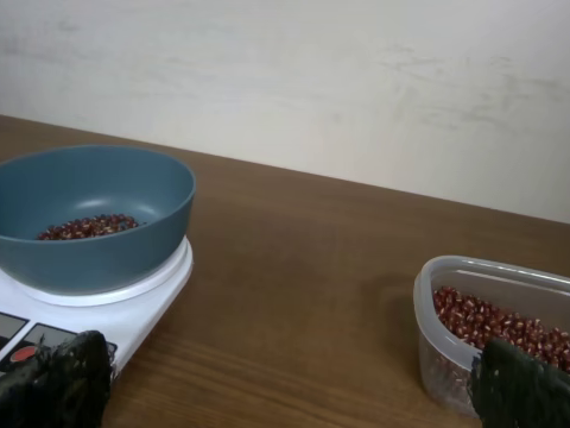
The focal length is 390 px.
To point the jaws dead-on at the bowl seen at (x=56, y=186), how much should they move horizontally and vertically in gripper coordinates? 22.8 cm left, then 5.5 cm down.
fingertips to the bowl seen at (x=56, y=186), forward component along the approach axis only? 26.4 cm.
